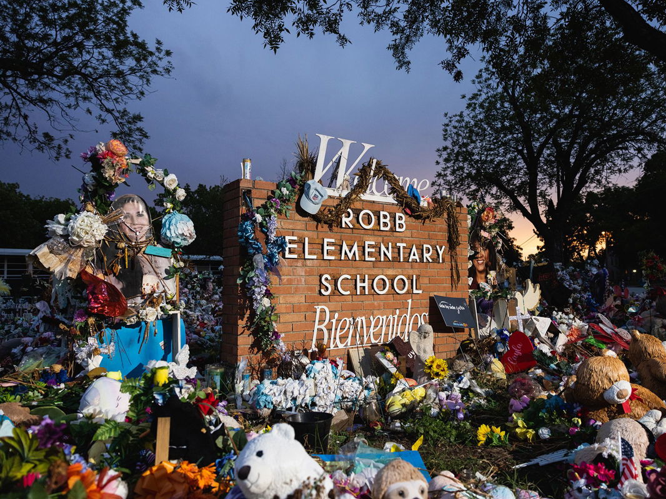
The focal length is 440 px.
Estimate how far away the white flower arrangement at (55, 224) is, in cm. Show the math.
Opposite edges: (59, 213), (59, 236)
Real size ~ 19.1 cm
Size in pixels = 236 - 213 = 23 px
Depth = focal length * real size / size in pixels = 440 * 19.1 / 23 = 365.4 cm
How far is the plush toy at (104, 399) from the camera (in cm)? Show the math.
Opposite edges: (82, 394), (129, 404)
Real size ~ 27.6 cm
Size in pixels = sqrt((129 - 82)**2 + (404 - 394)**2) = 48 px
Depth = focal length * real size / size in pixels = 440 * 27.6 / 48 = 253.0 cm
